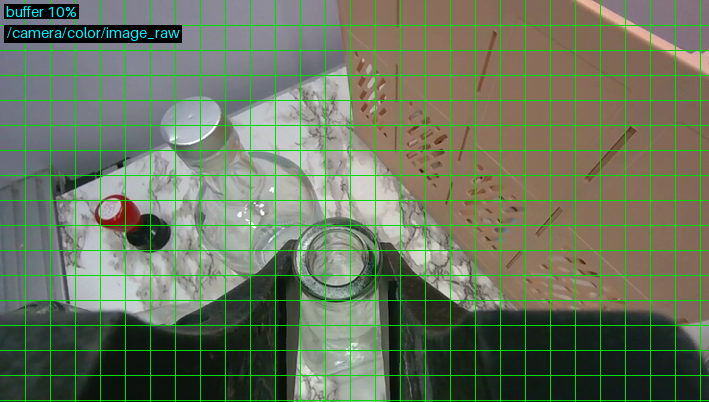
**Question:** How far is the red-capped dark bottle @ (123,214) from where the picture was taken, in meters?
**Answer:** 0.356

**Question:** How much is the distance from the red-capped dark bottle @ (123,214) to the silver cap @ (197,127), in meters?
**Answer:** 0.235

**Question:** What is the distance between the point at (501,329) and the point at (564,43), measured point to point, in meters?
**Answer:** 0.164

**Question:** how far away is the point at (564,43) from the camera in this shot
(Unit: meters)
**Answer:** 0.156

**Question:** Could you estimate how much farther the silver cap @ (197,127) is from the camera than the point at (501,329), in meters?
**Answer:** 0.146

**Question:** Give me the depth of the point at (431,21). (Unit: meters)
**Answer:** 0.221

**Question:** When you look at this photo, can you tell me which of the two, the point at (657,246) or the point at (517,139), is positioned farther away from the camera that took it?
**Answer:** point at (517,139)

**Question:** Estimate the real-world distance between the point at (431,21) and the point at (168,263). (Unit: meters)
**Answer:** 0.361

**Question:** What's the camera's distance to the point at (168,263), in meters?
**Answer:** 0.403

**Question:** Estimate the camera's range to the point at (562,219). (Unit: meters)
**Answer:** 0.222

